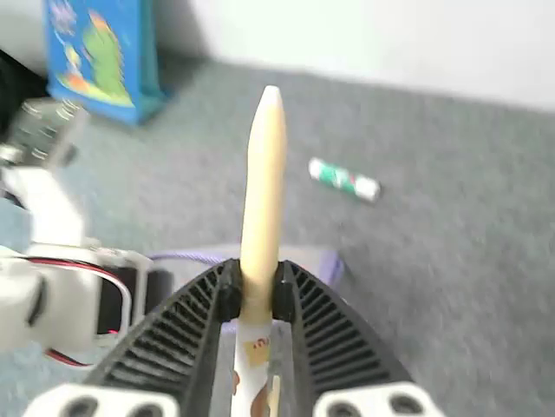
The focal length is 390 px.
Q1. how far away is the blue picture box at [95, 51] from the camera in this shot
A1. 0.57 m

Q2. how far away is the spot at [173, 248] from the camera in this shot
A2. 0.48 m

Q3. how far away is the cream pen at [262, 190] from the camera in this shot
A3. 0.12 m

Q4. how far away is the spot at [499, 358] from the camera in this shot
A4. 0.33 m

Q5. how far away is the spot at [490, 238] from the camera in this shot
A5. 0.39 m

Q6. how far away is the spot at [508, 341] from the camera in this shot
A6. 0.34 m

